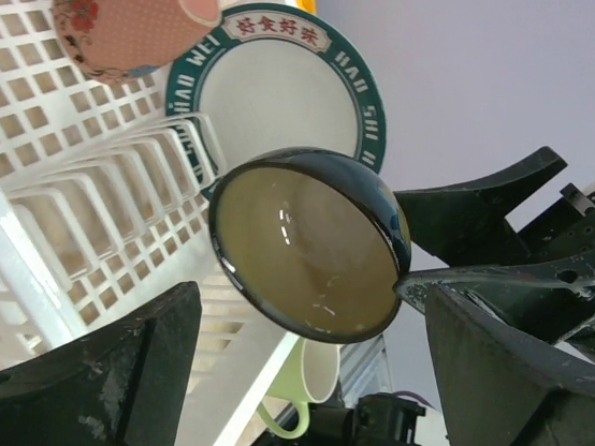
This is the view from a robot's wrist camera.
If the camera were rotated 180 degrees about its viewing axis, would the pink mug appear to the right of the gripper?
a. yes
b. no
a. yes
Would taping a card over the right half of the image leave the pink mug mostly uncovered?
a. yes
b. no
a. yes
